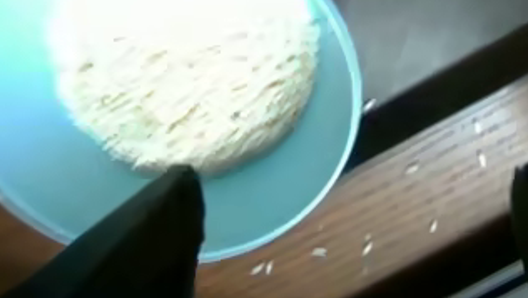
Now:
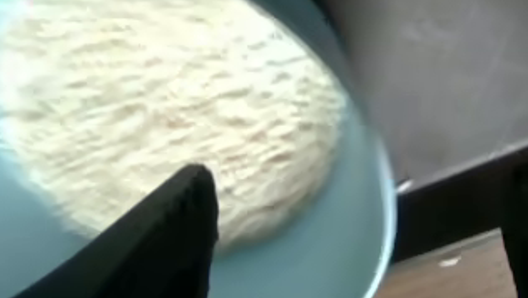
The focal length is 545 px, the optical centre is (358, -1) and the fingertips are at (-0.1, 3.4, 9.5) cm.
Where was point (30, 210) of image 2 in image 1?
[88, 146]
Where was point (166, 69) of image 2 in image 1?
[182, 21]
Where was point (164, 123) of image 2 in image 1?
[185, 64]
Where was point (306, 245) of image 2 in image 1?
[295, 152]
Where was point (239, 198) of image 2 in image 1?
[245, 119]
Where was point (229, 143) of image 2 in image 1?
[234, 76]
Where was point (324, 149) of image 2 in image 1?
[306, 74]
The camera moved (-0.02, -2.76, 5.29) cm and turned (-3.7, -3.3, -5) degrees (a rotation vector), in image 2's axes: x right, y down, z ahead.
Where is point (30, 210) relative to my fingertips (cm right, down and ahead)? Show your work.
Same point in image 1: (88, 146)
Lens distortion: small
With the camera's turn undone = (88, 146) rotated by (3.7, 3.3, 5) degrees = (120, 84)
Disparity in y = 84 − 210 = -126 px
Pixels from centre = 84 − (-1) = 85 px
Depth = (focal length × move down − pixels from centre × move ahead) ÷ disparity = (545 × (-2.76) − 85 × 5.29) ÷ (-126) = (-1504.2 − 449.65) ÷ (-126) = -1953.85 ÷ (-126) = 15.5 cm
Right of the camera = (x − centre x) × depth ÷ focal length = (30 − 358) × 15.5 ÷ 545 = -9.3 cm
Down from the camera = (y − centre y) × depth ÷ focal length = (210 − (-1)) × 15.5 ÷ 545 = 6.0 cm
Offset = (right, down, depth) − fingertips = (-9.3, 6.0, 15.5) − (-0.1, 3.4, 9.5) = (-9.2, 2.6, 6.0) cm
Between the fingers? no
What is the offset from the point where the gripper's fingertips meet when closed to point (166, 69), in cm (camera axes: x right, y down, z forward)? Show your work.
Same point in image 1: (182, 21)
Lens distortion: small
With the camera's turn undone = (182, 21) rotated by (3.7, 3.3, 5) degrees = (216, -28)
Disparity in y = -28 − 69 = -97 px
Pixels from centre = -28 − (-1) = -27 px
Depth = (focal length × move down − pixels from centre × move ahead) ÷ disparity = (545 × (-2.76) − (-27) × 5.29) ÷ (-97) = (-1504.2 − (-142.83)) ÷ (-97) = -1361.37 ÷ (-97) = 14.0 cm
Right of the camera = (x − centre x) × depth ÷ focal length = (166 − 358) × 14.0 ÷ 545 = -4.9 cm
Down from the camera = (y − centre y) × depth ÷ focal length = (69 − (-1)) × 14.0 ÷ 545 = 1.8 cm
Offset = (right, down, depth) − fingertips = (-4.9, 1.8, 14.0) − (-0.1, 3.4, 9.5) = (-4.8, -1.6, 4.5) cm
Between the fingers? no
